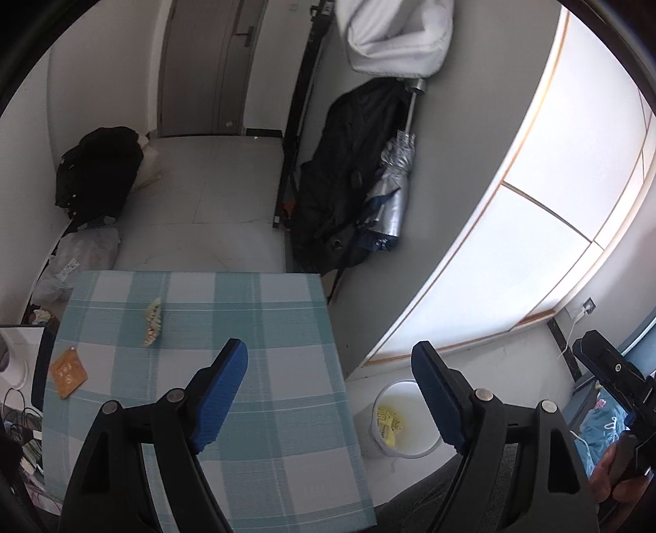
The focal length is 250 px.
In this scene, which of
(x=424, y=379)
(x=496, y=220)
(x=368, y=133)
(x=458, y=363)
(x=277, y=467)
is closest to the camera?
(x=424, y=379)

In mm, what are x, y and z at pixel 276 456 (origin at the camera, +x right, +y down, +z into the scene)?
(-57, 196, 227)

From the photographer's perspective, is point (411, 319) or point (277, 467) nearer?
point (277, 467)

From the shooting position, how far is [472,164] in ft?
0.940

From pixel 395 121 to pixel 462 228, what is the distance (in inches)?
8.79

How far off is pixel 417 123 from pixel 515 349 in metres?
1.186

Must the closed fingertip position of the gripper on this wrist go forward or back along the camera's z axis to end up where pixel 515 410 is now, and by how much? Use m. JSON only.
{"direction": "back", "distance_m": 0.071}

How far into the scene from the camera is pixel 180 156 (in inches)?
58.15

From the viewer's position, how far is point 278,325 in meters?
0.341

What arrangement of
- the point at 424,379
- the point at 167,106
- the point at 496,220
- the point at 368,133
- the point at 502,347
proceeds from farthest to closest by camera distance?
1. the point at 167,106
2. the point at 502,347
3. the point at 368,133
4. the point at 496,220
5. the point at 424,379

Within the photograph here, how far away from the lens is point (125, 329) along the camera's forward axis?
26.4 centimetres

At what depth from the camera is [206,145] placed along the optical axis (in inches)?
66.48

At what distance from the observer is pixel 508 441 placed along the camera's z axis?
0.174 feet

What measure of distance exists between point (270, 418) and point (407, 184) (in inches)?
16.56

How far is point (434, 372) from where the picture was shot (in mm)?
87

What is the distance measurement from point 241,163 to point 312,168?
54.49 inches

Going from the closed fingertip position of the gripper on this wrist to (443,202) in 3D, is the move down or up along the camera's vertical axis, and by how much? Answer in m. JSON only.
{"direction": "up", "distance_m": 0.156}

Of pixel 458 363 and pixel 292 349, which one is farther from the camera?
pixel 458 363

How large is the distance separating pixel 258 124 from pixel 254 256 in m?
1.675

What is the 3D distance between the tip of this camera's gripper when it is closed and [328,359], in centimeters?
20.6

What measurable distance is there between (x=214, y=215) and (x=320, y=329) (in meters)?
1.018

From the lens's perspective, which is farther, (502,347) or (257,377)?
(502,347)

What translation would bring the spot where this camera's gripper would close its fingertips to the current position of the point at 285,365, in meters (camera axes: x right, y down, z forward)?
(-0.053, 0.074, 0.175)

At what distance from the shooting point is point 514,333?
1.024 metres

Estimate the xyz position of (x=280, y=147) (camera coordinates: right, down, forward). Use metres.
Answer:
(-0.393, -1.104, 1.888)

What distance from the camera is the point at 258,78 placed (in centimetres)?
159.9

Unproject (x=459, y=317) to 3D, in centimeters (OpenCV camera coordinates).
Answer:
(33.5, 9.7, 57.2)
